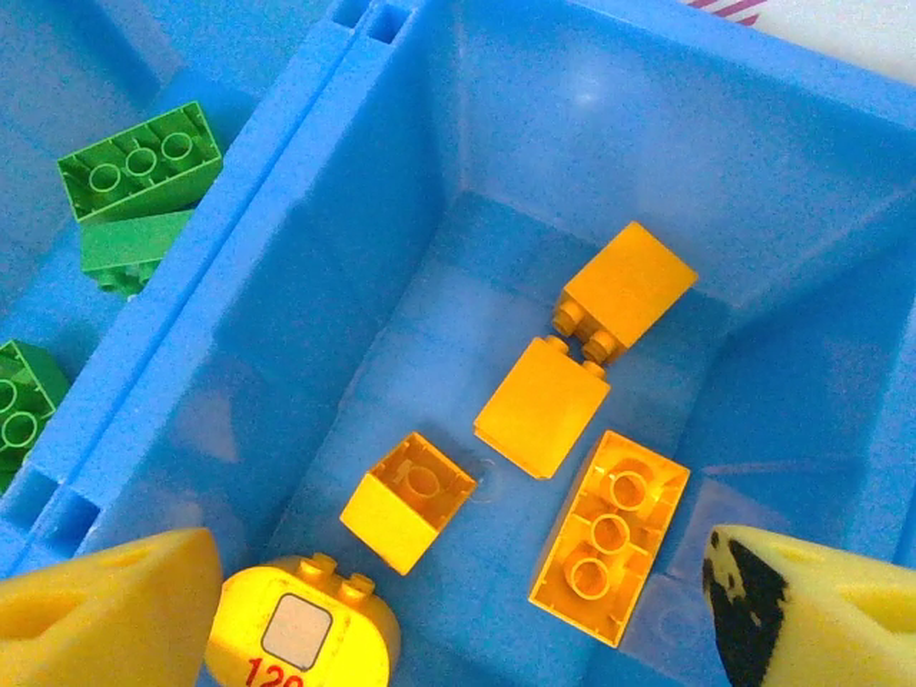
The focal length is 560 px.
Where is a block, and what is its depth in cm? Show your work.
Location: (619, 511)
Opposite edges: (570, 623), (644, 448)
Size in the image = √((644 - 570)² + (623 - 448)²) = 190 px
True size ≈ 6.3 cm
Depth = focal length · true size / size in the image = 560 · 6.3 / 190 = 18.6 cm
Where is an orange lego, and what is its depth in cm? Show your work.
Location: (634, 279)
Opposite edges: (577, 337), (666, 248)
Size in the image = √((666 - 577)² + (337 - 248)²) = 126 px
True size ≈ 4.6 cm
Depth = focal length · true size / size in the image = 560 · 4.6 / 126 = 20.4 cm
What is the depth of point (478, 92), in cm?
18.4
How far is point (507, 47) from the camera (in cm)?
16.2
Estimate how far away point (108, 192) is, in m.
0.229
